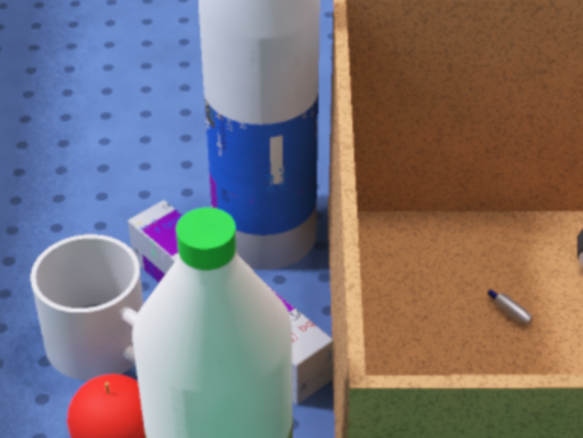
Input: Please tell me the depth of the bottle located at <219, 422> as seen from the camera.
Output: About 27.7in
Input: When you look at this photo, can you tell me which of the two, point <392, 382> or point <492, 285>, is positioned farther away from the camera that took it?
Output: Point <492, 285>
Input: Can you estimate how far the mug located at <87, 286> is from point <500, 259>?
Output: About 13.4in
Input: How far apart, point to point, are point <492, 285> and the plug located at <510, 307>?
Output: About 1.5in
